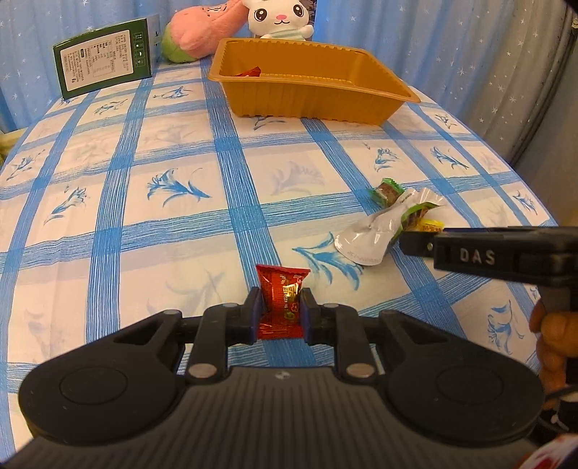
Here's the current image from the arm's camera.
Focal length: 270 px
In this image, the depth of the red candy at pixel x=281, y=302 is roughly 0.15 m.
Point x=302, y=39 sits 0.44 m from the camera.
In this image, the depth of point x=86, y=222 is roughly 0.19 m.
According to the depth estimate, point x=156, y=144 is 0.27 m from the camera.
